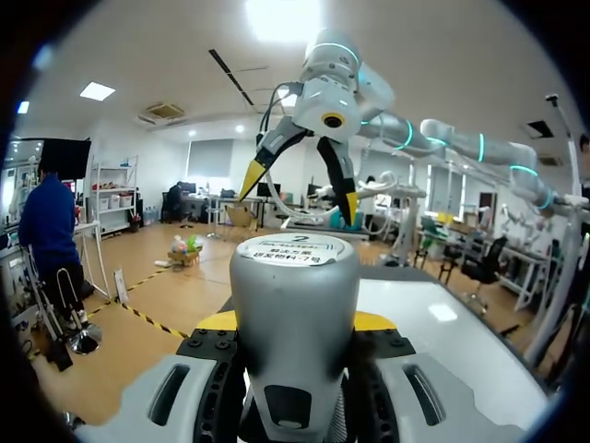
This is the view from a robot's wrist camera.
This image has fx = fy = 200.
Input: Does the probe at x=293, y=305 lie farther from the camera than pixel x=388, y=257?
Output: No
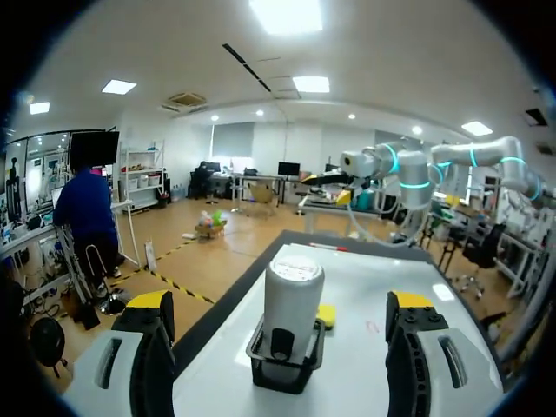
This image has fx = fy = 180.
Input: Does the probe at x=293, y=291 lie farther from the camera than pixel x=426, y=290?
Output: No
